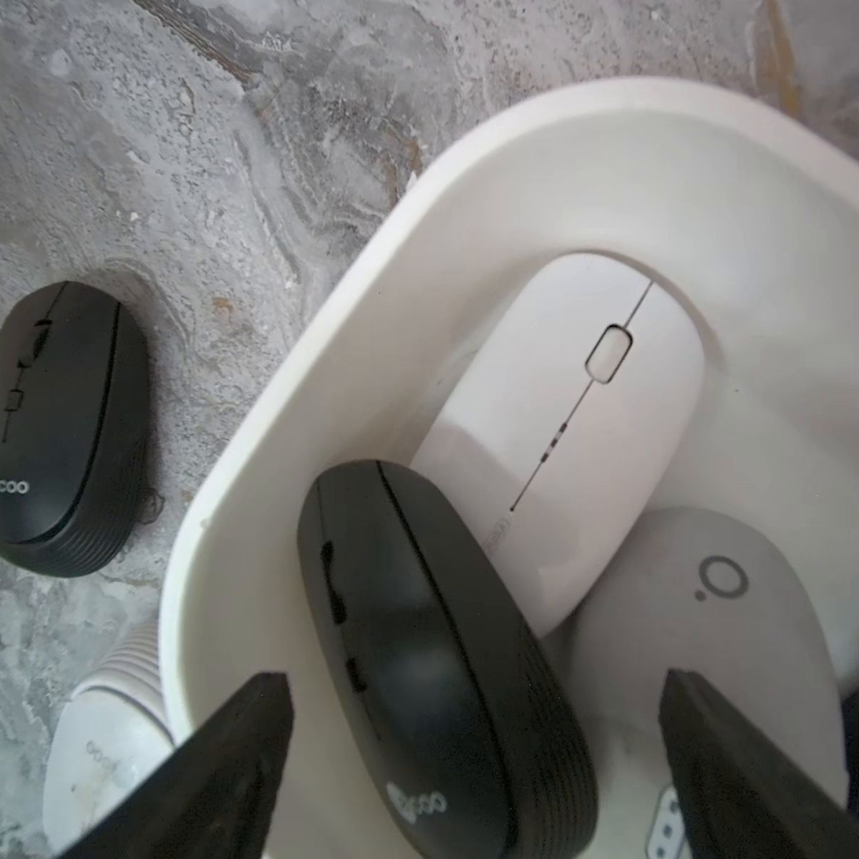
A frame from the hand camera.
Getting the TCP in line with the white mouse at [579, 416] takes 0.024 metres right and 0.035 metres up.
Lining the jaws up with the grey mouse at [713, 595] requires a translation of 0.055 metres right and 0.002 metres up.
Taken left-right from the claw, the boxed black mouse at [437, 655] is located 0.009 metres left.
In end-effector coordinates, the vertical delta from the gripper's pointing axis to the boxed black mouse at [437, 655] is 0.010 metres up.
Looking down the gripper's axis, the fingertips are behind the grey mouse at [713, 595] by 0.023 metres.
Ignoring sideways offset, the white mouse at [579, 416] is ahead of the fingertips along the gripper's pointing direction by 0.047 metres.
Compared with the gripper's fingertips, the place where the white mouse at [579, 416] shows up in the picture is higher.
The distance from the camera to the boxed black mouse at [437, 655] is 0.092 metres.
